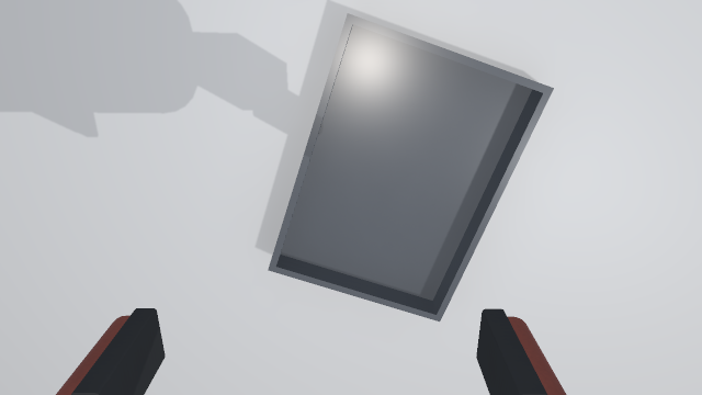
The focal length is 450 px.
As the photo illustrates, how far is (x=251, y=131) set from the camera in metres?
0.24

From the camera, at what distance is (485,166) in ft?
0.80

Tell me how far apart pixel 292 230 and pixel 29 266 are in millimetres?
164

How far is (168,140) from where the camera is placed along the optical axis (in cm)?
24.6

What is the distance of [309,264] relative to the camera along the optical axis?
26.6cm

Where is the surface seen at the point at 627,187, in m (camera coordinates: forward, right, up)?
(0.251, 0.153, 0.006)

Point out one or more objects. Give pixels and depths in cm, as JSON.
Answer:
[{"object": "tray", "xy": [403, 169], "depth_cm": 24.7}]

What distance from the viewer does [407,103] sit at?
234 millimetres

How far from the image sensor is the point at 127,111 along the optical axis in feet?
0.79

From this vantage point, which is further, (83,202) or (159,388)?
(159,388)

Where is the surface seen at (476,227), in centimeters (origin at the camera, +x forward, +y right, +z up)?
(24.5, 6.8, -1.6)

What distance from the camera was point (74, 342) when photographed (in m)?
0.29

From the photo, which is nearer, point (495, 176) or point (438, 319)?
point (495, 176)

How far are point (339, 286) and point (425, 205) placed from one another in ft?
0.22

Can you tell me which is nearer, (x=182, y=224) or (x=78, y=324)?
(x=182, y=224)

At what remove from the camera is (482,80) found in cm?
22.9

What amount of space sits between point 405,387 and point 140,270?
0.19 meters
